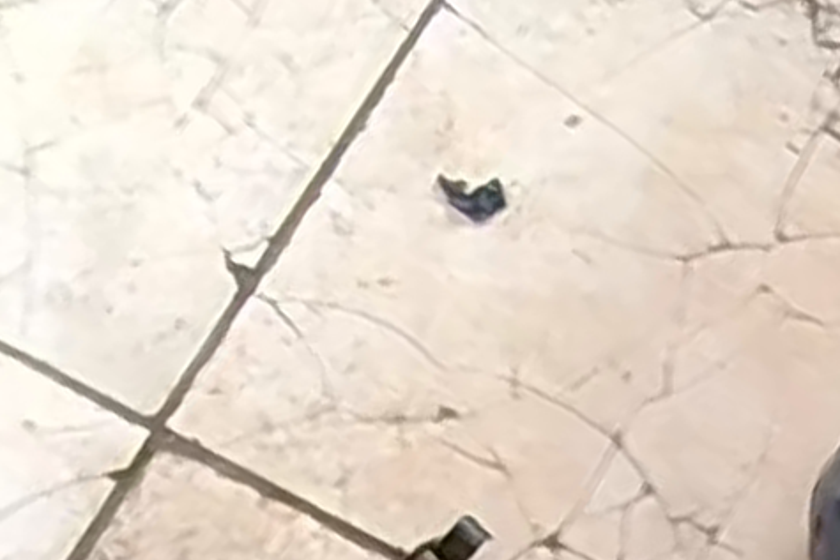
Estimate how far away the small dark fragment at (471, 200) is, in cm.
76.1
